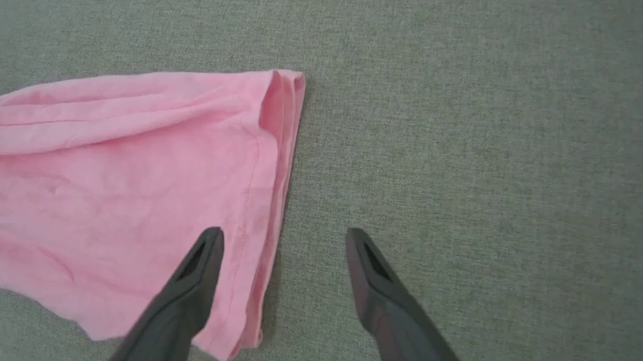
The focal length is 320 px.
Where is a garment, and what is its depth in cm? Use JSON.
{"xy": [98, 185], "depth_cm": 20.3}
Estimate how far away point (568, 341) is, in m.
0.15
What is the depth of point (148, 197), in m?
0.20
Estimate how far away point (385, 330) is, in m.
0.08
